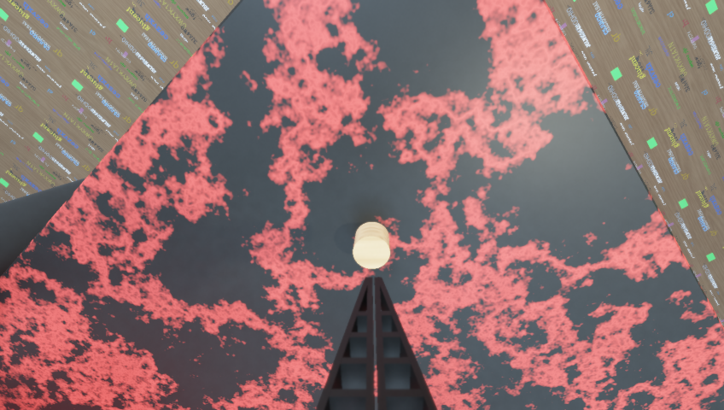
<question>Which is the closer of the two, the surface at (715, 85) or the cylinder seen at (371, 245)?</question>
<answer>cylinder seen at (371, 245)</answer>
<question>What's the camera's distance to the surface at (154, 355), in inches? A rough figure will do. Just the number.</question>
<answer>11</answer>
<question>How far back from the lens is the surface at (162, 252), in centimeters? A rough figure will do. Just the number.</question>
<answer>23</answer>
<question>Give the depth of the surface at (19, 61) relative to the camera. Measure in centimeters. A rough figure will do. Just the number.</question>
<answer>109</answer>
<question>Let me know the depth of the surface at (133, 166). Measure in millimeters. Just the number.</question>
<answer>207</answer>
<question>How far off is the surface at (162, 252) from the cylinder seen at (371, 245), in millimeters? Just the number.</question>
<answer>163</answer>
